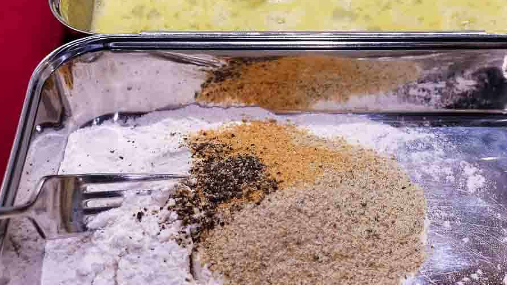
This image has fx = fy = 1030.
Before I do anything, I need to know how wide the ground black pepper near (218, 186) is. (in inches) Format: JSON
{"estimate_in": 1.3}
how far away is the seasoning pile near (300, 224) from the ground black pepper near (218, 186)
(in inches) Format: JSON
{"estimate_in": 1.5}
